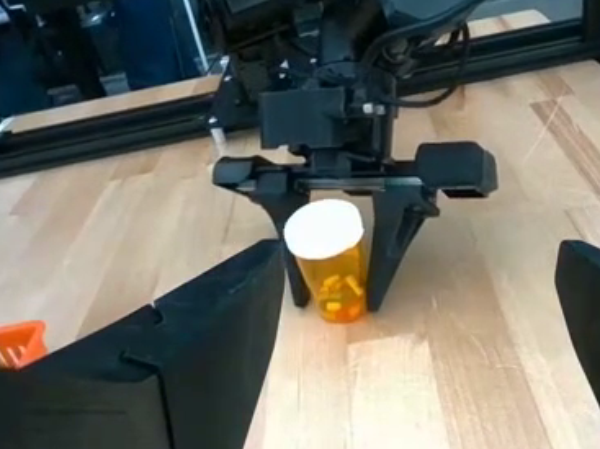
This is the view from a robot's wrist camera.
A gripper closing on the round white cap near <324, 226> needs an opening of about 0.045 meters.
